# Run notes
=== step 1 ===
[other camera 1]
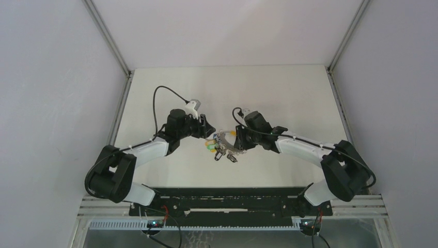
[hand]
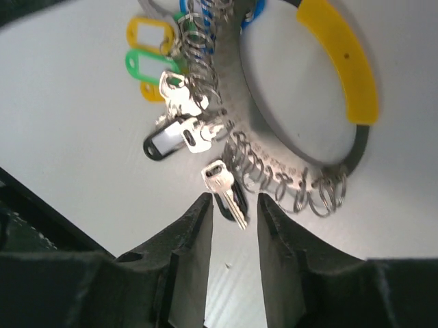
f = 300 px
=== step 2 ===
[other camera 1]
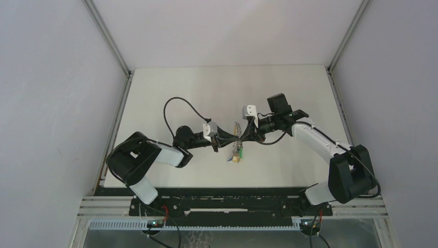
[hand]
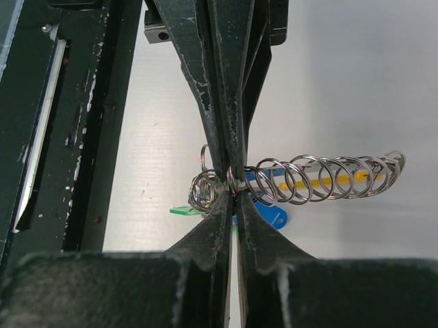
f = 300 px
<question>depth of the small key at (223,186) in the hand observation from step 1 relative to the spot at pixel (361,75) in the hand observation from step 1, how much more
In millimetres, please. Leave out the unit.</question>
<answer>59</answer>
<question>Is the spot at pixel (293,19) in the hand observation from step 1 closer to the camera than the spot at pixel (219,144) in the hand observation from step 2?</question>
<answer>No.</answer>
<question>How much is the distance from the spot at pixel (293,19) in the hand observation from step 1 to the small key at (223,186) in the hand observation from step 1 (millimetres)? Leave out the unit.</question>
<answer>120</answer>
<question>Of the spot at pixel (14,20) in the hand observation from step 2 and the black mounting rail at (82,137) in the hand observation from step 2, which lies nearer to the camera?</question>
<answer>black mounting rail at (82,137) in the hand observation from step 2</answer>
